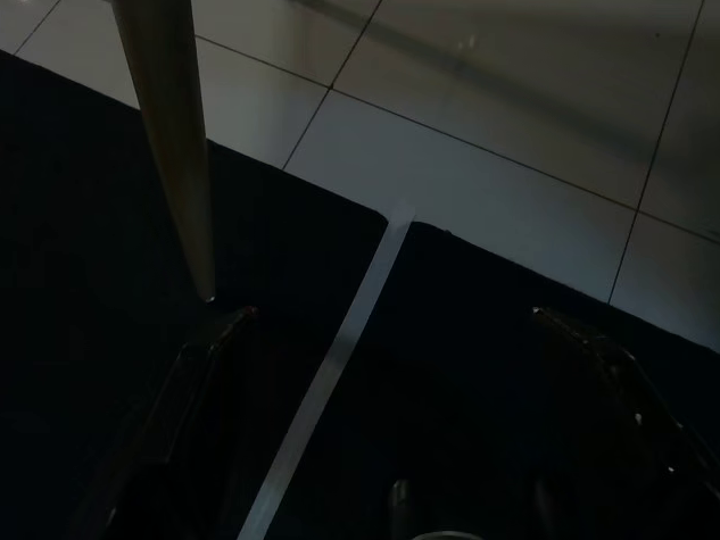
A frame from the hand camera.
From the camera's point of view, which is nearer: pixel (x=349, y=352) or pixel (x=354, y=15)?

Pixel (x=349, y=352)

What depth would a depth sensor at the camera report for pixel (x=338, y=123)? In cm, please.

74.9 centimeters

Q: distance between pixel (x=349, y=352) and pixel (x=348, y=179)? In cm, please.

27.2 centimeters

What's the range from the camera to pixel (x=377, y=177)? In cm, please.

72.0 centimeters

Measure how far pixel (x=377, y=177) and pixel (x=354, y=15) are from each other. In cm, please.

32.6 centimeters

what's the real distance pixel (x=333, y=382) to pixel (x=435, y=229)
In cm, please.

27.3 centimeters

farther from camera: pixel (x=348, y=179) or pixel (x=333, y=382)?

Pixel (x=348, y=179)

